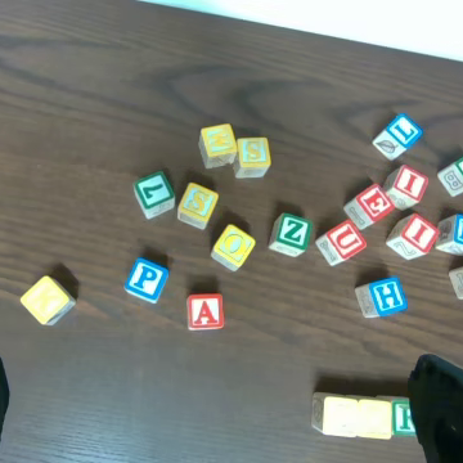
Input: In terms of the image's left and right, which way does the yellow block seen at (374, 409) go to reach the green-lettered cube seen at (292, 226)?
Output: left
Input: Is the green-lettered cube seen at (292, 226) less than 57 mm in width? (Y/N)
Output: Y
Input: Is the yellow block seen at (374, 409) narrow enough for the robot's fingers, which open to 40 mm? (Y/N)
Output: Y
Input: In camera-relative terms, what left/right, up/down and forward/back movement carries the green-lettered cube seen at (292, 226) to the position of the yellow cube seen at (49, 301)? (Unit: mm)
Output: left: 211; down: 63; back: 36
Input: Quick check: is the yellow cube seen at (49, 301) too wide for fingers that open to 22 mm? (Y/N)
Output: Y
